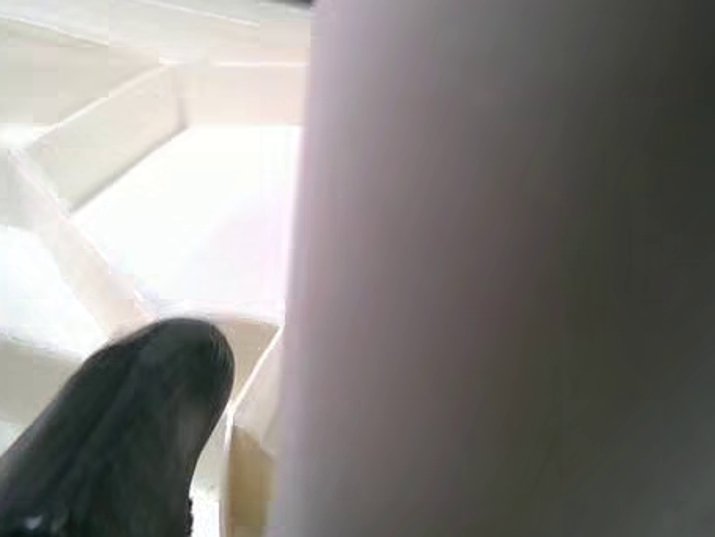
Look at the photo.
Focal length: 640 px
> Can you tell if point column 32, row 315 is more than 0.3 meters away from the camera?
nope
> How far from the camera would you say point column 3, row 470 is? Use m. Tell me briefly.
0.066 meters or so.
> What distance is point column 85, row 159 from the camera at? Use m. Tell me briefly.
About 0.230 meters.
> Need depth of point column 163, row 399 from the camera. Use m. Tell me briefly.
Point column 163, row 399 sits about 0.072 meters away.
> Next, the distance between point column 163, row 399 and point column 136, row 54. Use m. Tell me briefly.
That's roughly 0.264 meters.
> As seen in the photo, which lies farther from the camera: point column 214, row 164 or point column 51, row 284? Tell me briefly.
Point column 214, row 164 is further away.
